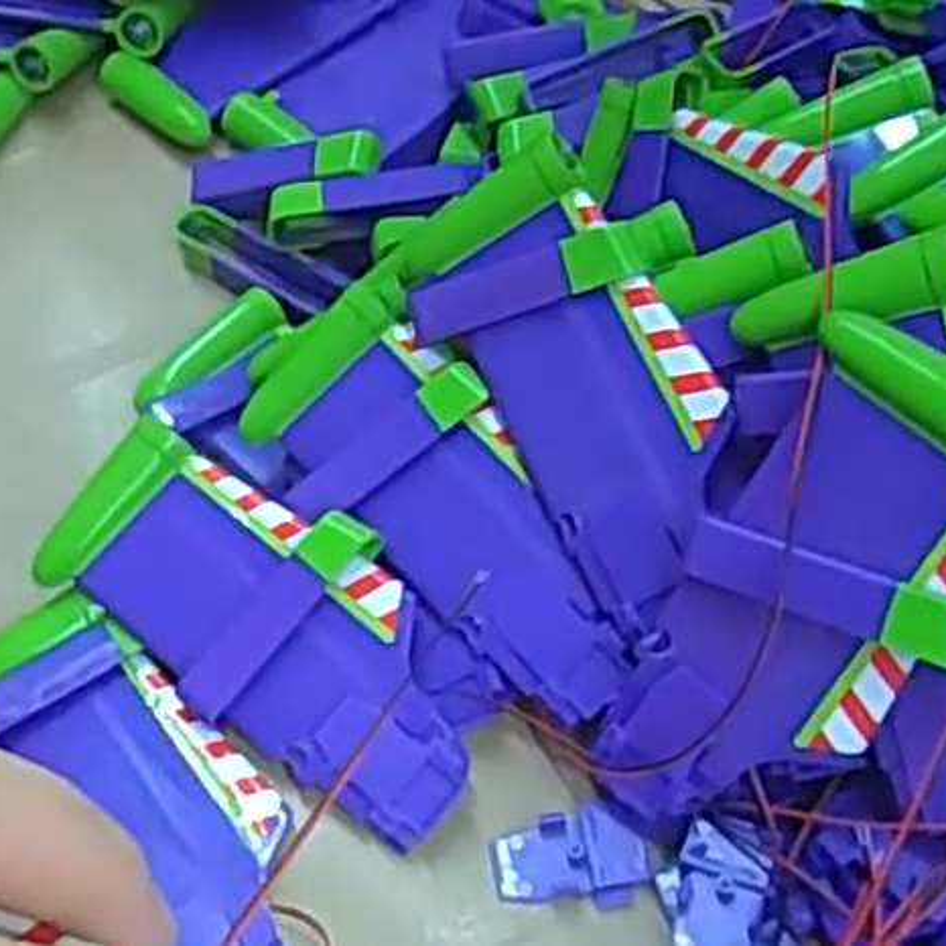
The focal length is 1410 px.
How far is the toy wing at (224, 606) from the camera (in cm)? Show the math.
Endpoints: (67, 508), (468, 782)
True size ≈ 9.0 cm
Apparent size = √((468 - 67)² + (782 - 508)²) = 486 px
Distance from the camera = focal length · true size / apparent size = 1410 · 9.0 / 486 = 26.1 cm
